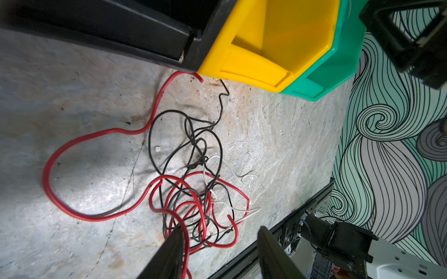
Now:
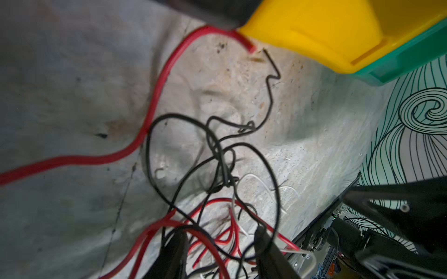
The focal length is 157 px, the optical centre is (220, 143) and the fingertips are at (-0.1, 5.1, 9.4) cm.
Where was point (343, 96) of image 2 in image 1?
[293, 109]
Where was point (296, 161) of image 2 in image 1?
[258, 156]
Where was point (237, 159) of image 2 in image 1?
[208, 147]
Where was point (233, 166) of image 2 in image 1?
[205, 151]
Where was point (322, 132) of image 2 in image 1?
[279, 135]
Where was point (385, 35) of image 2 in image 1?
[287, 70]
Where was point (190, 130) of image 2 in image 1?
[175, 124]
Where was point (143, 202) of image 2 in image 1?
[147, 166]
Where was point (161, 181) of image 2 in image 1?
[158, 154]
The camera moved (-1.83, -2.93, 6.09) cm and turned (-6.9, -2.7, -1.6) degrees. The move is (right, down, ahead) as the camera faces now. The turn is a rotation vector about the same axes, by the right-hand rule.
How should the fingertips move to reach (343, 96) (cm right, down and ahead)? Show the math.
In image 1: (293, 109)
Lens distortion: small
With the camera's turn undone = (293, 109) rotated by (6.9, 2.7, 1.6) degrees = (306, 90)
Disparity in x = 306 − 343 = -37 px
Pixels from centre = 306 − 220 = 86 px
Depth = (focal length × move right − pixels from centre × move ahead) ÷ disparity = (157 × (-1.83) − 86 × 6.09) ÷ (-37) = (-287.31 − 523.74) ÷ (-37) = -811.05 ÷ (-37) = 21.9 cm
Right of the camera ≈ 17.3 cm
Down from the camera ≈ -6.2 cm
Offset = (right, down, depth) − fingertips = (17.3, -6.2, 21.9) − (-0.1, 5.1, 9.4) = (17.4, -11.3, 12.5) cm
Between the fingers? no
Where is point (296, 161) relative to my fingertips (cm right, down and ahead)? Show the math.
In image 1: (258, 156)
Lens distortion: small
With the camera's turn undone = (258, 156) rotated by (6.9, 2.7, 1.6) degrees = (266, 138)
Disparity in x = 266 − 296 = -30 px
Pixels from centre = 266 − 220 = 46 px
Depth = (focal length × move right − pixels from centre × move ahead) ÷ disparity = (157 × (-1.83) − 46 × 6.09) ÷ (-30) = (-287.31 − 280.14) ÷ (-30) = -567.45 ÷ (-30) = 18.9 cm
Right of the camera ≈ 9.1 cm
Down from the camera ≈ 2.0 cm
Offset = (right, down, depth) − fingertips = (9.1, 2.0, 18.9) − (-0.1, 5.1, 9.4) = (9.2, -3.1, 9.5) cm
Between the fingers? no
